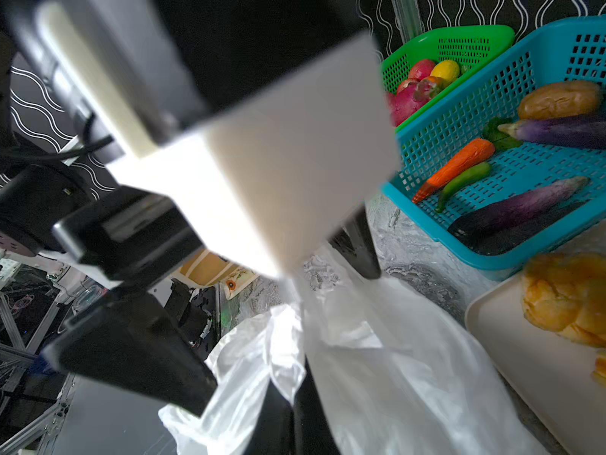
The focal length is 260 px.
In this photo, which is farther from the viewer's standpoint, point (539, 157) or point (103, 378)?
point (539, 157)

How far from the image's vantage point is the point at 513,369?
0.907 ft

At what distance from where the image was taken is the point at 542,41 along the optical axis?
0.401m

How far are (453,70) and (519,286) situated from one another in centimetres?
45.4

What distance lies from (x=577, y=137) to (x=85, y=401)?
1088 mm

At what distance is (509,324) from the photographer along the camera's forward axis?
11.75 inches

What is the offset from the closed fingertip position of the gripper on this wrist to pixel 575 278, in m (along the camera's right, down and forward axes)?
(0.265, -0.003, 0.162)

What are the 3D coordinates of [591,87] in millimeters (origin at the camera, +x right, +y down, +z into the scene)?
(393, -180, 363)

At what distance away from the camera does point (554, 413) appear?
0.247m

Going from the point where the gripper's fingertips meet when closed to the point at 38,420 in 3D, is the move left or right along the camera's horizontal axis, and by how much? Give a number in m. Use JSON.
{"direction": "left", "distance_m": 0.682}

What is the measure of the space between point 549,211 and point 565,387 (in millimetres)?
184

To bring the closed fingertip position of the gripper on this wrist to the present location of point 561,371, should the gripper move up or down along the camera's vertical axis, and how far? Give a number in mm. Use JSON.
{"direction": "down", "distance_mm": 80}

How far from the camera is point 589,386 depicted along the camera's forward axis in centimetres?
24.6

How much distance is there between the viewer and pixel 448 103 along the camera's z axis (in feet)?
1.371

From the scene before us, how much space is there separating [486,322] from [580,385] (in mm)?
79

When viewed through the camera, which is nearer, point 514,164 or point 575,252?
point 575,252

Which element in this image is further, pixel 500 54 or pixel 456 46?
pixel 456 46

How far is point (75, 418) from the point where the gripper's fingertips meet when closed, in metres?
0.845

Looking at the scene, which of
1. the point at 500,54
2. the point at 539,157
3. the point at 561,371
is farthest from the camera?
the point at 500,54

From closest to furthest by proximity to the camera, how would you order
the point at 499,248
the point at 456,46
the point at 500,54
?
the point at 499,248
the point at 500,54
the point at 456,46

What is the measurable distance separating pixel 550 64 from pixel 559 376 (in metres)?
0.427

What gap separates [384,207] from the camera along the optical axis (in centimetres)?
49.7

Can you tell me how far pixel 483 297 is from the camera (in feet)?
1.044

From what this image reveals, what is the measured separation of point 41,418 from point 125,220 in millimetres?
939

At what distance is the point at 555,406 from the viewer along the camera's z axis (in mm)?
249

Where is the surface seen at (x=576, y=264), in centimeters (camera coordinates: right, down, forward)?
(26.6, 3.4, 26.2)

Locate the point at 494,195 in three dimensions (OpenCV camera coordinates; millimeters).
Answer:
(286, -46, 395)
